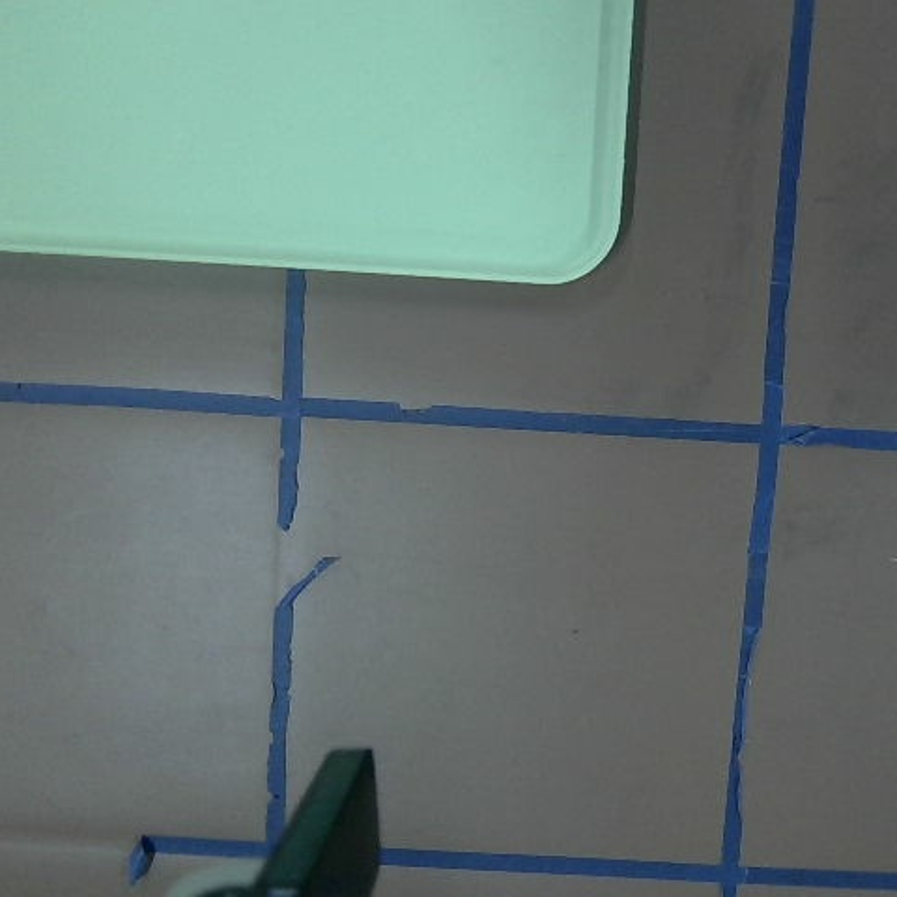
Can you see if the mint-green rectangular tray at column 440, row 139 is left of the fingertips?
Yes.
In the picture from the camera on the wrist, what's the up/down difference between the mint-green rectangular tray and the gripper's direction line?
18.1 cm up.
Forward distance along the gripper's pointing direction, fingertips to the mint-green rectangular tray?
About 27.9 cm.
